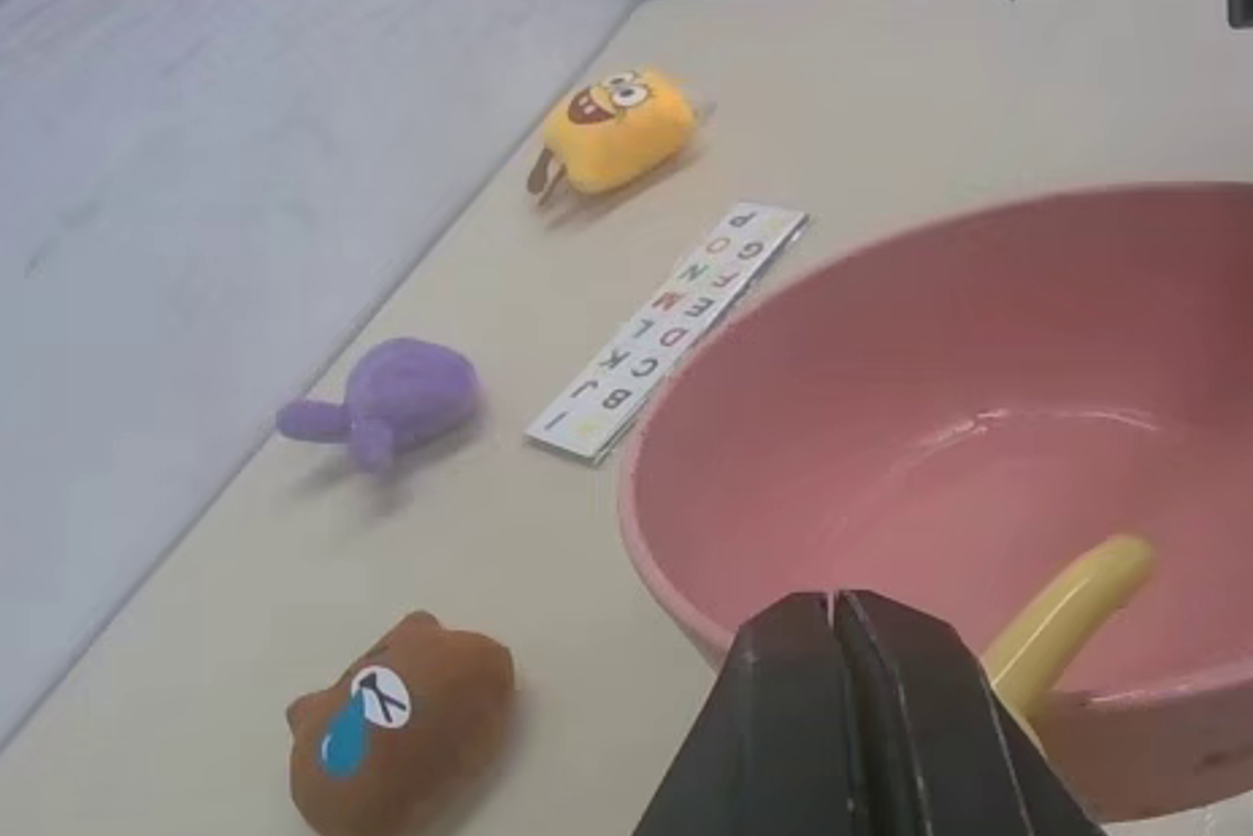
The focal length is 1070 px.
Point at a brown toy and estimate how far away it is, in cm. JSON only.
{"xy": [401, 734], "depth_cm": 39.2}
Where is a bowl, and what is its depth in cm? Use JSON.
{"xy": [1010, 385], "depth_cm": 21.8}
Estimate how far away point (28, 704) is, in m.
0.558
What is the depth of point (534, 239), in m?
0.692
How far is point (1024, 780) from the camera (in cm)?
6.6
